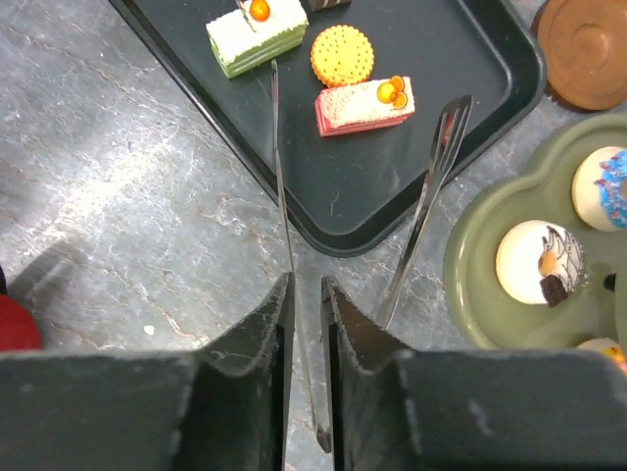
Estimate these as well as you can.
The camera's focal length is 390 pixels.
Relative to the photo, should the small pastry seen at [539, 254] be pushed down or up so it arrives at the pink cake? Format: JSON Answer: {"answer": "up"}
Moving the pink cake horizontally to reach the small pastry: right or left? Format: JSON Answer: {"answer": "right"}
